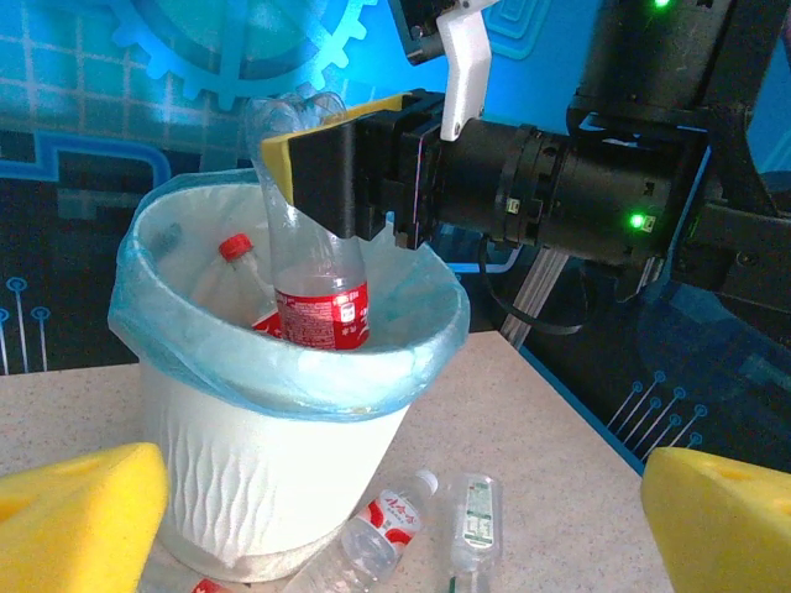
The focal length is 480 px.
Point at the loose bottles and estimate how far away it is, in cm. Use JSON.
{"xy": [371, 541], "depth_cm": 45.5}
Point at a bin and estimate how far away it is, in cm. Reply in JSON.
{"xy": [247, 470], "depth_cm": 34.7}
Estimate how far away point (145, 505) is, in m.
0.087
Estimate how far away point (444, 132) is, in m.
0.229
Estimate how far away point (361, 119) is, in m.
0.223
